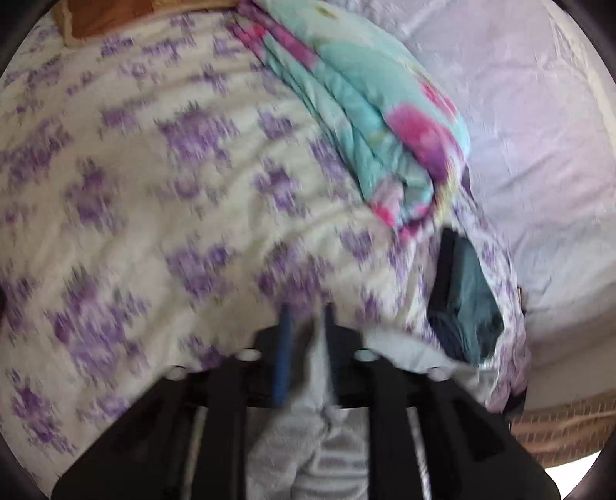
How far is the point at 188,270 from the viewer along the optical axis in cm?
14.7

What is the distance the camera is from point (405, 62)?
305mm

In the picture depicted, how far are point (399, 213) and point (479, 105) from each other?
45.8 cm

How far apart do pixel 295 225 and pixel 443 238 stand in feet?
1.247

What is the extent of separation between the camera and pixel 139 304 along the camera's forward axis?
121 mm

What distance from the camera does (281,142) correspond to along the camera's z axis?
0.724 feet

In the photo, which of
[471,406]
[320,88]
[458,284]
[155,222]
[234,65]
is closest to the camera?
[471,406]

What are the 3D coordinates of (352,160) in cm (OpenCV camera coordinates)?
(5.6, -11.0, 26.5)

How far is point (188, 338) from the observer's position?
0.445ft

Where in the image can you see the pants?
(320, 442)

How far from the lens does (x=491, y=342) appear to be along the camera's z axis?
36.7 centimetres

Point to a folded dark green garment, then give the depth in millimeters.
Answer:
(468,304), 361 millimeters

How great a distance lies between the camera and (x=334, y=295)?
0.701 feet

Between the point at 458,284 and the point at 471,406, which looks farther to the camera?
the point at 458,284

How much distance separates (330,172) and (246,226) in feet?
0.417

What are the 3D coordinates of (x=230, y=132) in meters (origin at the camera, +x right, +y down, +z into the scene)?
(-0.069, -0.109, 0.187)

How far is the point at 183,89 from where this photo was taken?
0.161 meters

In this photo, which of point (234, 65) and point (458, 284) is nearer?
point (234, 65)

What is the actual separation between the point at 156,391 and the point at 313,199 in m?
0.208
